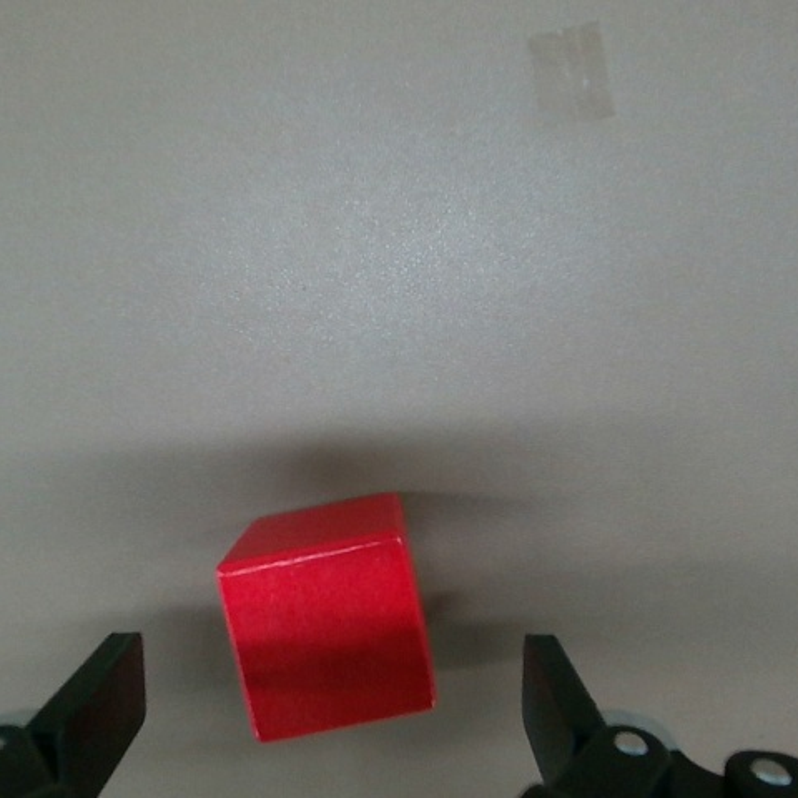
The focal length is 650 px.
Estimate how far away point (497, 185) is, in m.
0.201
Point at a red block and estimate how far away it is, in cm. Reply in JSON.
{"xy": [316, 582], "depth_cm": 16.2}
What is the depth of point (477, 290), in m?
0.204
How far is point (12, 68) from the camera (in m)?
0.196
